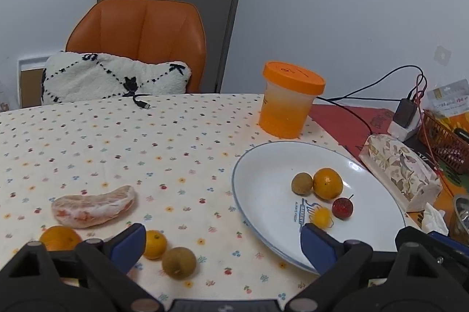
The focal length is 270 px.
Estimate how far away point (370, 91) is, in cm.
86.7
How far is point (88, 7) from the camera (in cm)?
120.1
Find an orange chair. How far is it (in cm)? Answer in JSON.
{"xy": [140, 40], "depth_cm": 81.0}
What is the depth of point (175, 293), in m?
0.20
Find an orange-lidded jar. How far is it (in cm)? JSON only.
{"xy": [287, 99], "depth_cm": 39.5}
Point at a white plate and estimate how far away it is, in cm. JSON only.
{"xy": [264, 196], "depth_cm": 29.7}
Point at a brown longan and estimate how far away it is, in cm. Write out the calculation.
Position in the image: (179, 263)
Edges: (161, 265), (197, 261)
Size in pixels = √((197 - 161)² + (265 - 261)²) = 36 px
True size ≈ 2.8 cm
Depth = focal length × true size / size in pixels = 270 × 2.8 / 36 = 21.0 cm
